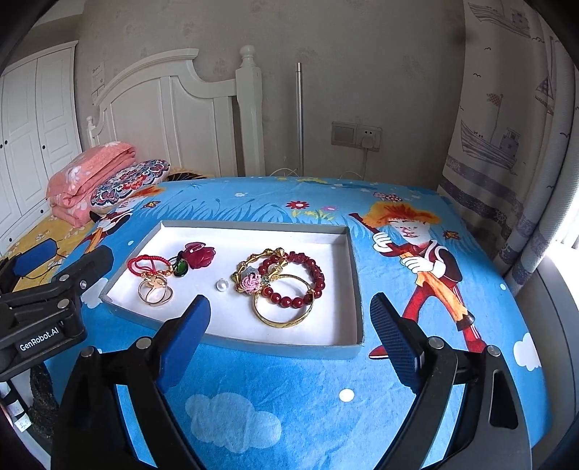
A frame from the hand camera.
**Question:** Tell me the distance from the camera to the surface at [106, 186]. (in centimetres)
**Answer:** 62.3 centimeters

**Question:** Quick one: the pearl at [222, 286] nearer the lens than the blue cloth at [290, 398]?
**Answer:** Nope

**Question:** The green pendant at [180, 268] — depth? (in centimetres)
**Answer:** 25.7 centimeters

